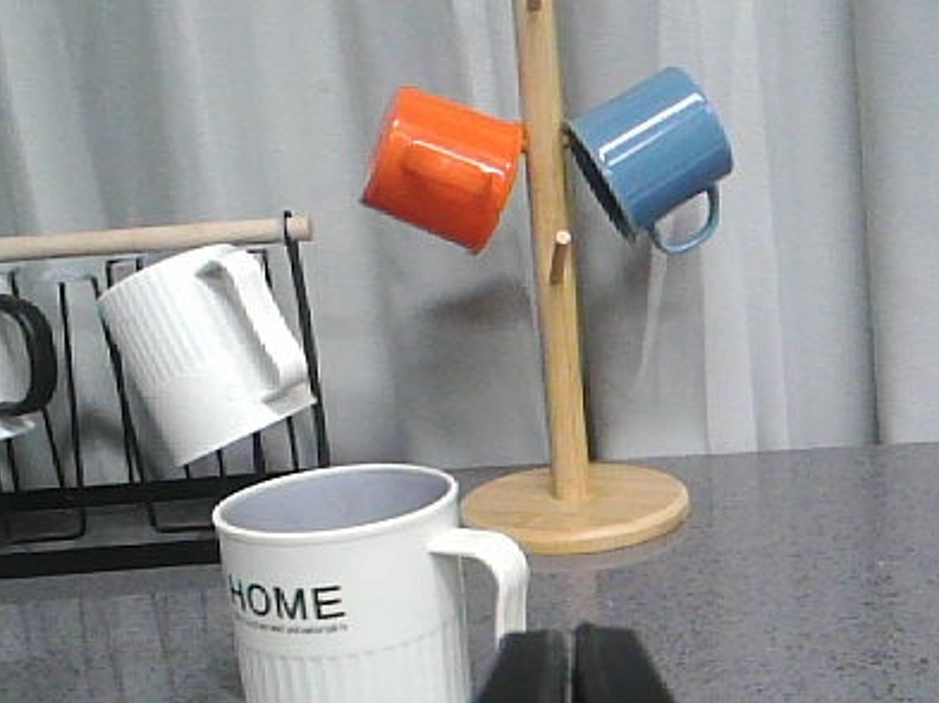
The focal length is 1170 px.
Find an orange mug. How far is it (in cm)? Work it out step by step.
Location: (445, 159)
Edge pixels: (377, 145), (510, 192)
Apparent span = √((510 − 377)² + (192 − 145)²) = 141 px
True span ≈ 7.4 cm
Distance = focal length × true span ÷ apparent span = 1170 × 7.4 ÷ 141 = 61.4 cm
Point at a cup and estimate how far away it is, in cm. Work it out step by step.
Location: (340, 555)
Edge pixels: (237, 654), (524, 604)
Apparent span = √((524 − 237)² + (654 − 604)²) = 291 px
True span ≈ 9.7 cm
Distance = focal length × true span ÷ apparent span = 1170 × 9.7 ÷ 291 = 39.0 cm
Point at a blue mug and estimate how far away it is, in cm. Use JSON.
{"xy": [653, 149], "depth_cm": 61.9}
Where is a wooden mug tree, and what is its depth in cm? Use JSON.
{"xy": [579, 505], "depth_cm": 65.9}
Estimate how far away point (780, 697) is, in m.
0.447
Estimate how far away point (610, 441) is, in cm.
79.0
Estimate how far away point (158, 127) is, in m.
0.783
